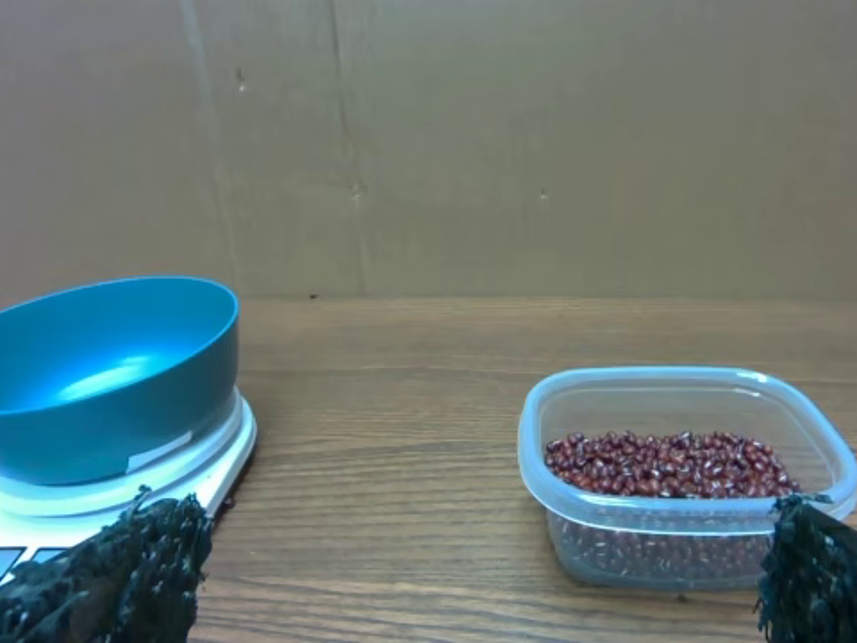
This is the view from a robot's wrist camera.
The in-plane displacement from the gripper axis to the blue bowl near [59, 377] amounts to 30 centimetres to the left and 13 centimetres down.
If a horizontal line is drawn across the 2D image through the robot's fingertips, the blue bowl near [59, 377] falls above it.
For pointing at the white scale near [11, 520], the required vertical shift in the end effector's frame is down.
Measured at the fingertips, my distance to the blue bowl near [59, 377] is 42 centimetres.
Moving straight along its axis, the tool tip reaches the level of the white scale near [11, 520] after 17 centimetres.
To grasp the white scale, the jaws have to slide left.
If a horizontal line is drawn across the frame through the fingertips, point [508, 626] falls below it.
